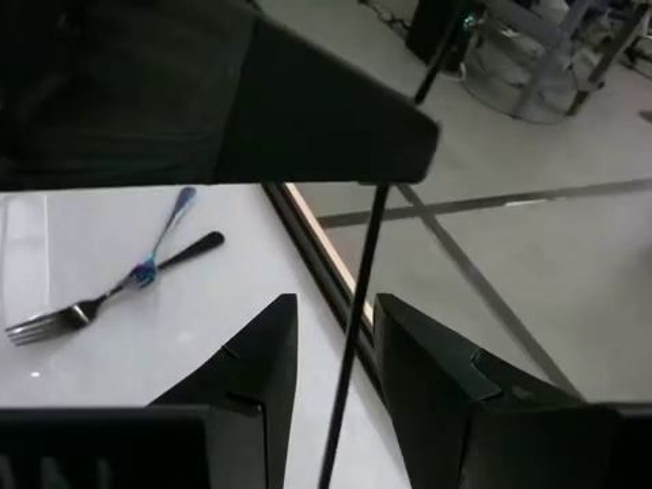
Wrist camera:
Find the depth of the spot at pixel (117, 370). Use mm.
335 mm
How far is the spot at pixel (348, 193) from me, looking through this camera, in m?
1.998 m
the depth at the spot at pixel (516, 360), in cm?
153.7 cm
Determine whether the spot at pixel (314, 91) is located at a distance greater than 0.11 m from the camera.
No
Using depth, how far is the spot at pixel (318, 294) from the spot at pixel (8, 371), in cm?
26.3 cm
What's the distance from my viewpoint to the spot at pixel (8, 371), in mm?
314 mm
